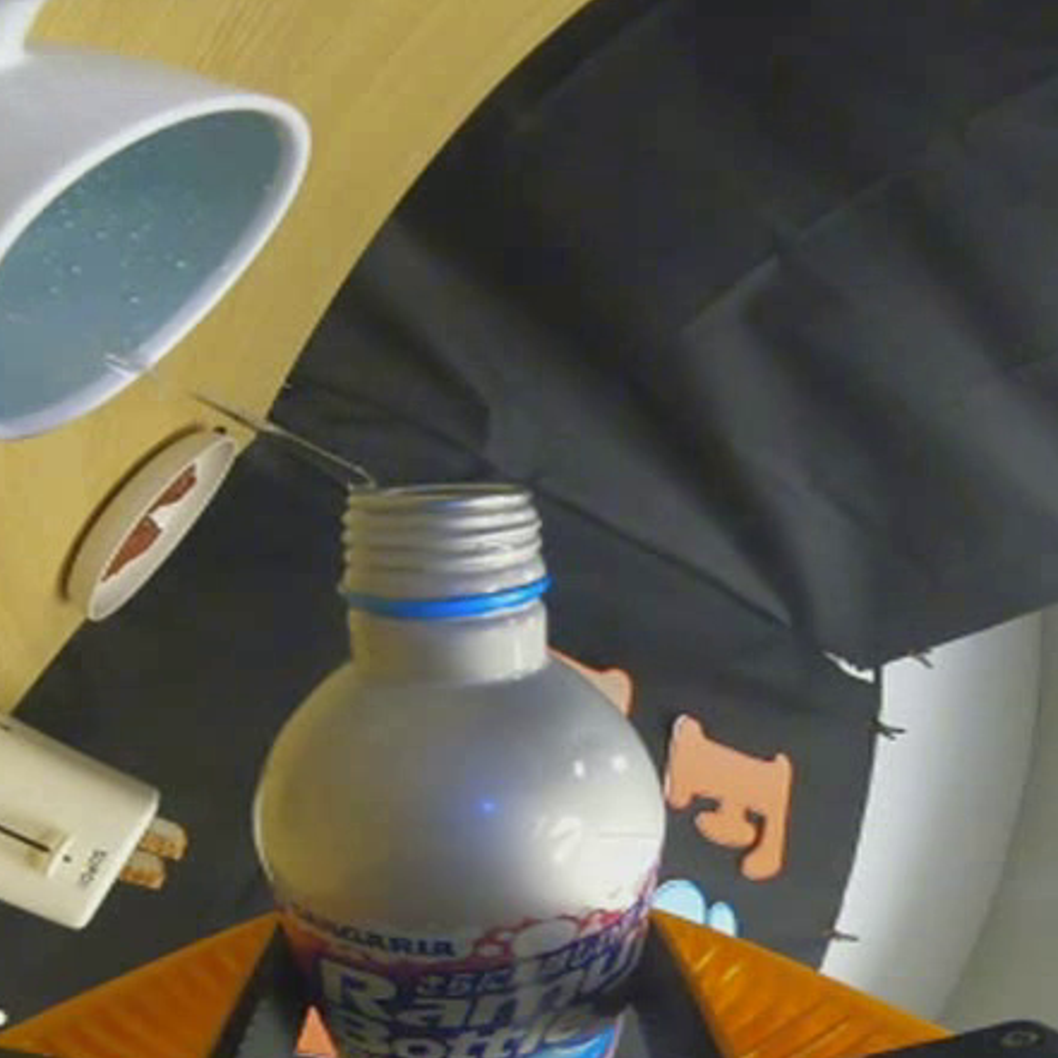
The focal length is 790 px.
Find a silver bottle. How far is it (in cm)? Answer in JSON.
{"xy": [454, 788], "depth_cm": 10.3}
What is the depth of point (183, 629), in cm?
89.5
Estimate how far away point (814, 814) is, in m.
1.19
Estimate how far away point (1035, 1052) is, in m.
0.07
